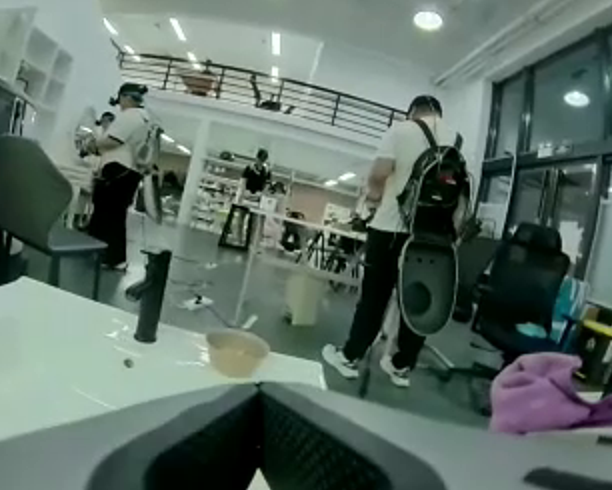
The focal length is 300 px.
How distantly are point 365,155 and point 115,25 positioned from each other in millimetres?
5483

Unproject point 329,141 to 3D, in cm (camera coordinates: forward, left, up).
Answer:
(526.5, -44.4, 187.0)

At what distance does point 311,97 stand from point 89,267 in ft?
16.01

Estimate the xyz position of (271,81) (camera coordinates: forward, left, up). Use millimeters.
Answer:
(5183, 588, 3102)

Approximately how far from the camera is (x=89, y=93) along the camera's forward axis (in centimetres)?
243.7

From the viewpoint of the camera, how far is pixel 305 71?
17.649 ft

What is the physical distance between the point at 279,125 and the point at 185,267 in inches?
136.33

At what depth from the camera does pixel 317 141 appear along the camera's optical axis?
17.130 feet

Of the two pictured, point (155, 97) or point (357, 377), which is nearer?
point (357, 377)

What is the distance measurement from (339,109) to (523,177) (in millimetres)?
3323

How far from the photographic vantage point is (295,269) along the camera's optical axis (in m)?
1.95

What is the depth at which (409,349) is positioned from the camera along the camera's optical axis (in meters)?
1.48

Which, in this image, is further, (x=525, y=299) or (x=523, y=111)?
(x=523, y=111)

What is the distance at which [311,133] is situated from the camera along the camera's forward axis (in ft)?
17.00

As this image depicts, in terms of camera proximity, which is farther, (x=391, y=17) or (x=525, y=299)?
(x=391, y=17)

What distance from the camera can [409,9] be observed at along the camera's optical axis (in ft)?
14.02

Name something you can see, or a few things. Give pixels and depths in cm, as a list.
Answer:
- bowl (237, 355): 45.5 cm

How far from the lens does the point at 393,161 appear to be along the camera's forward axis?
1416 millimetres
